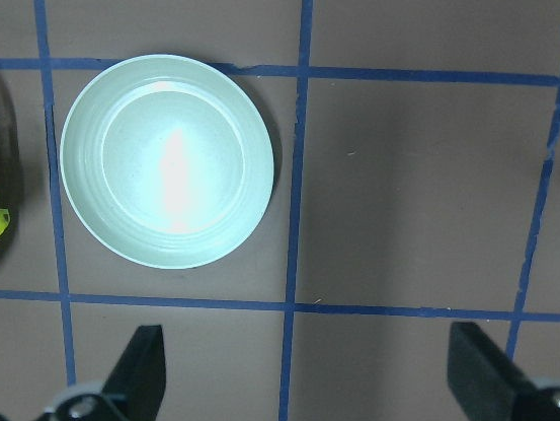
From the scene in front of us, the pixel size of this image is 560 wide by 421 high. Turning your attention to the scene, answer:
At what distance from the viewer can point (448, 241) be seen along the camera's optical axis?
477 millimetres

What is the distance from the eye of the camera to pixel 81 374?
51.9cm

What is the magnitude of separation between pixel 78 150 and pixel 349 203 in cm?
26.1

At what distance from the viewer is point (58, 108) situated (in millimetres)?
443

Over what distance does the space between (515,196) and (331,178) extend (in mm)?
180

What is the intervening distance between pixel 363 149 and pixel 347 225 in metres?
0.076

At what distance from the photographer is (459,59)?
1.415 feet

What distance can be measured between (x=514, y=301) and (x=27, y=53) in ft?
1.754

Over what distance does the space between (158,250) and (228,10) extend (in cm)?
23.1

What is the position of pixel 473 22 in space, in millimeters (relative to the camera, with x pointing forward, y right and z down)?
(423, 171, -166)

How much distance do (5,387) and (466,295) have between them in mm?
515

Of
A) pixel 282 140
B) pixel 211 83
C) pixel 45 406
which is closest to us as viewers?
pixel 211 83

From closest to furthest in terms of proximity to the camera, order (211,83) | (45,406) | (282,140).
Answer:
(211,83)
(282,140)
(45,406)

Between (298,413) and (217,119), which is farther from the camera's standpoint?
(298,413)

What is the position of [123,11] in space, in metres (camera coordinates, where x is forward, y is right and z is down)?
(0.421, -0.140, -0.177)

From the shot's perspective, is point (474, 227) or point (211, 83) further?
point (474, 227)

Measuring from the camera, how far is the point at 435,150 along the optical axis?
0.453m

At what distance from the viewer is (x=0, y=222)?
0.409m

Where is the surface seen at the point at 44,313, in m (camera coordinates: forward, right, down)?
(0.499, -0.252, 0.110)

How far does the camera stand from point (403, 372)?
20.35 inches

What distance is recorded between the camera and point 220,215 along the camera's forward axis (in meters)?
0.461

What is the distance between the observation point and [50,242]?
47.8 cm
